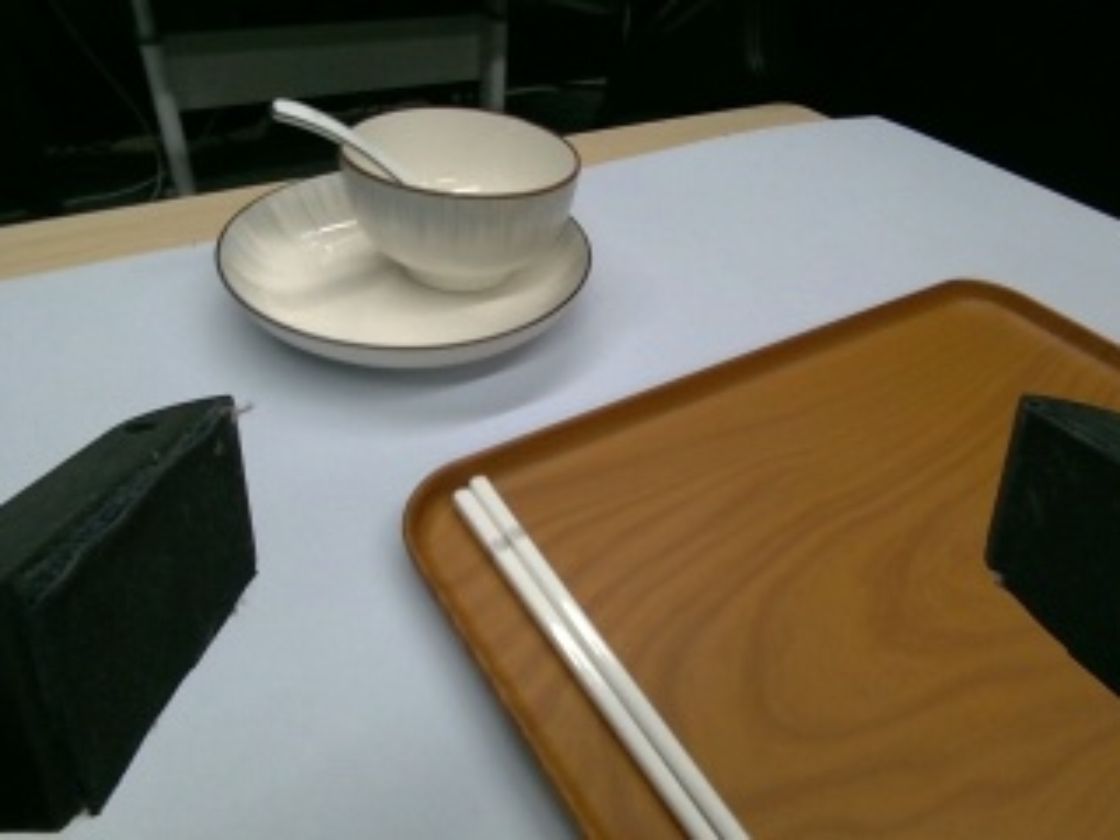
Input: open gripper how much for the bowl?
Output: Maybe 10.3 centimetres.
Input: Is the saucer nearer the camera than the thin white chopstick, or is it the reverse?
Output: The thin white chopstick is nearer the lens.
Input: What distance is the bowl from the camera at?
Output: 33.3 centimetres, roughly.
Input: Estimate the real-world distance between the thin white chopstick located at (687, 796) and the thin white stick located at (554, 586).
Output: 7.7 centimetres
